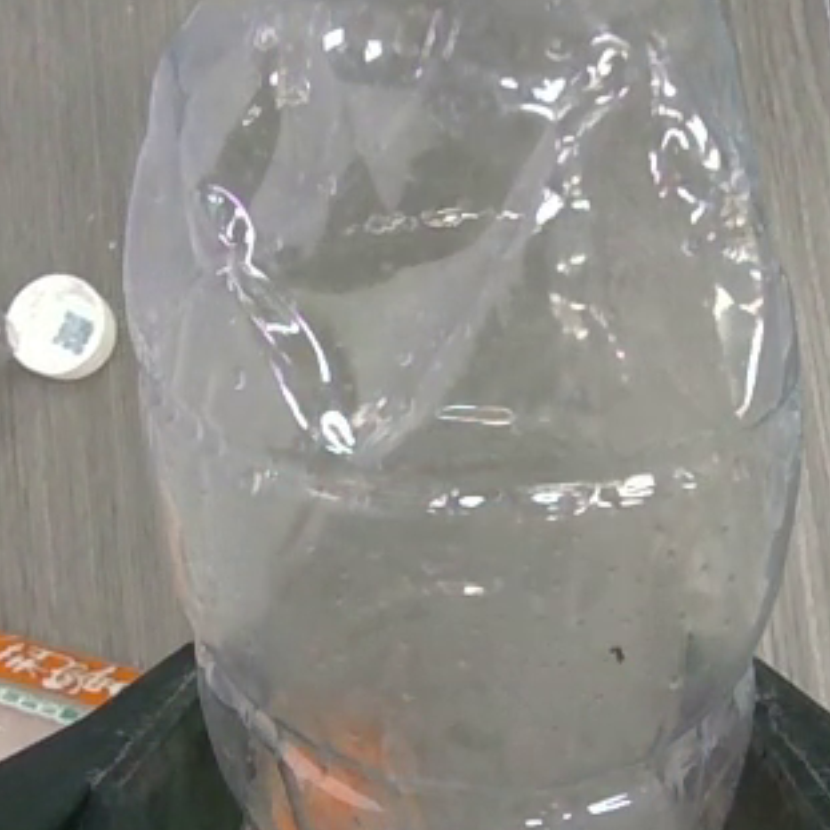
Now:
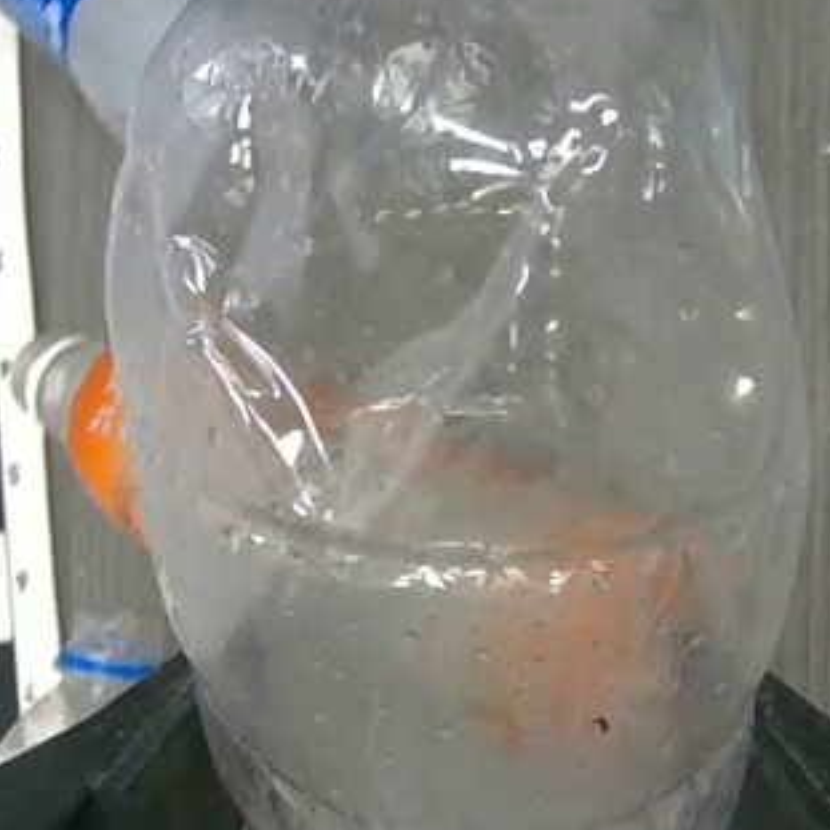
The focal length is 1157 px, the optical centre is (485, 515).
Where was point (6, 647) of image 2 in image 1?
out of view
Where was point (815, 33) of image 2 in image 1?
hidden
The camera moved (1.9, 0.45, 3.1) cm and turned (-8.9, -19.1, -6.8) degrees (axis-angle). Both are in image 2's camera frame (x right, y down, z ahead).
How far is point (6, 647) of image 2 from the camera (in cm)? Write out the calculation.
Match in image 1: out of view, so can't triangulate
Depth ≈ 39.5 cm
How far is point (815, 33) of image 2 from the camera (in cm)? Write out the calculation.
Match in image 1: hidden, so can't triangulate
Depth ≈ 28.7 cm
